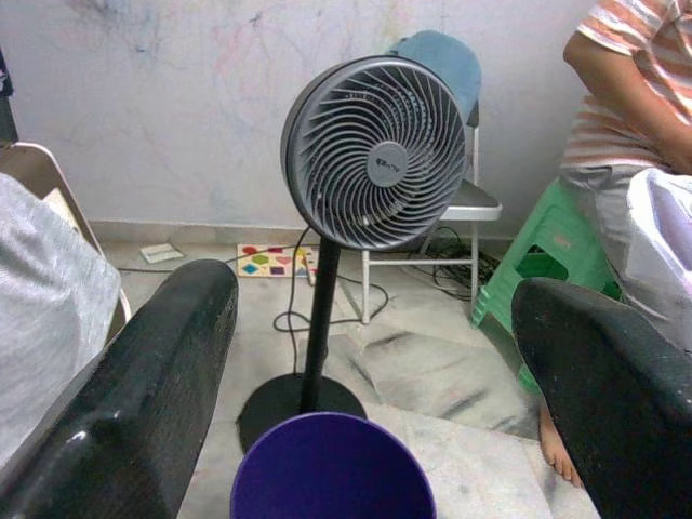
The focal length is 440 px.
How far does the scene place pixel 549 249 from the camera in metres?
1.169

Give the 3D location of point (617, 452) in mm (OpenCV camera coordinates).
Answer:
(41, 30, 67)

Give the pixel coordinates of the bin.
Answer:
(330, 471)

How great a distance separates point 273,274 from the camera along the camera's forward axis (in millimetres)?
1432

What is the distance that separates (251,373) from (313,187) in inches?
26.12

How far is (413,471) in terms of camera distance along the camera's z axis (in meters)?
0.634

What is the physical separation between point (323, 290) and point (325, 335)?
103 mm

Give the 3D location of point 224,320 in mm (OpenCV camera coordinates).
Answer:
(-26, 13, 90)

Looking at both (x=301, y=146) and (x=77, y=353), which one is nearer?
(x=77, y=353)

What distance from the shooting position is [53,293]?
10.06 inches

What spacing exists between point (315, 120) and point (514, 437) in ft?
3.020

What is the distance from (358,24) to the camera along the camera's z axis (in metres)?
1.302

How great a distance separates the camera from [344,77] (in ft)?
1.720

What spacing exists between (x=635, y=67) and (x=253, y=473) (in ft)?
3.320

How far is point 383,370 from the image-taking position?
1174 millimetres

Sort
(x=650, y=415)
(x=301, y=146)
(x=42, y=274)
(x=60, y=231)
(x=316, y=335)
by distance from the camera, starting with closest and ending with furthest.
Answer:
1. (x=650, y=415)
2. (x=42, y=274)
3. (x=60, y=231)
4. (x=301, y=146)
5. (x=316, y=335)

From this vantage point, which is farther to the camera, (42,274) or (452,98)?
(452,98)

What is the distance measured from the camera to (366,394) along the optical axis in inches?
43.19
